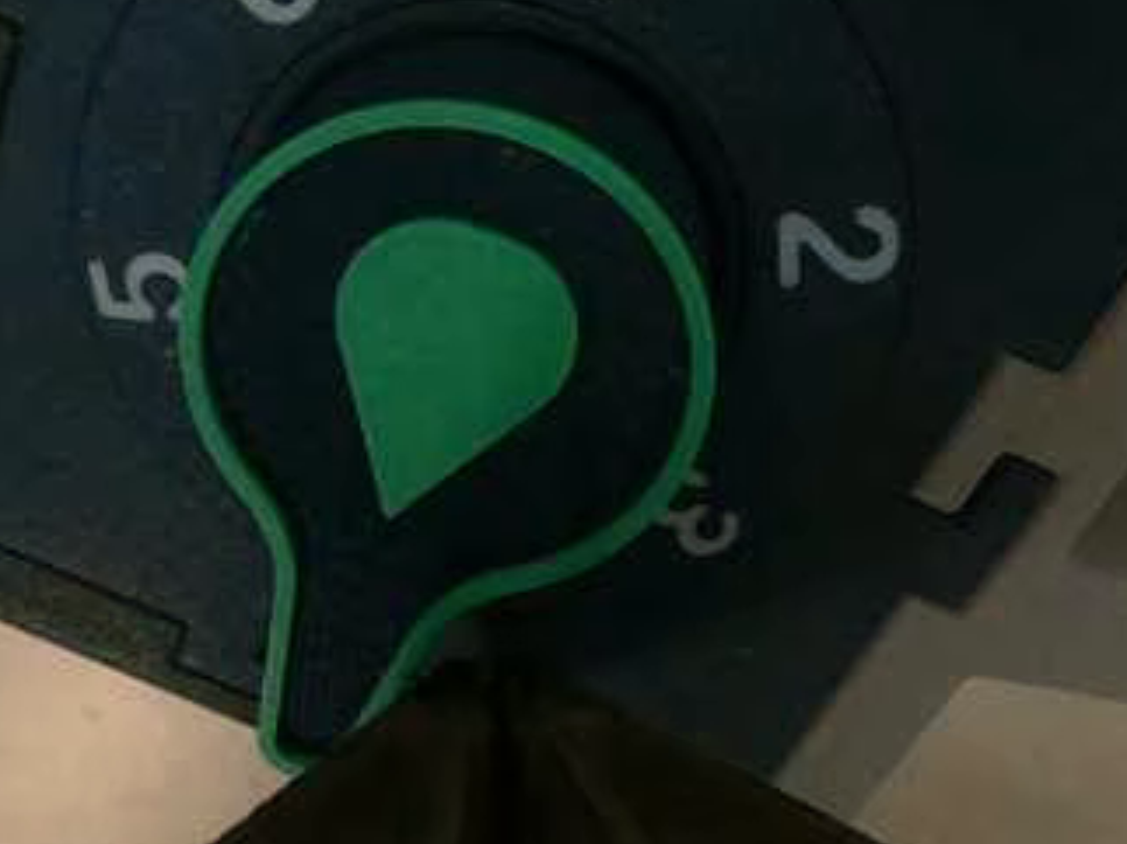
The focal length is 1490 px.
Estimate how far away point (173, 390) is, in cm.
14.3
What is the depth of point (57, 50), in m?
0.129
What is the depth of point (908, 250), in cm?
12.4
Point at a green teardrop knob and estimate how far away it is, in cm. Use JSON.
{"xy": [446, 386], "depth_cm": 11.5}
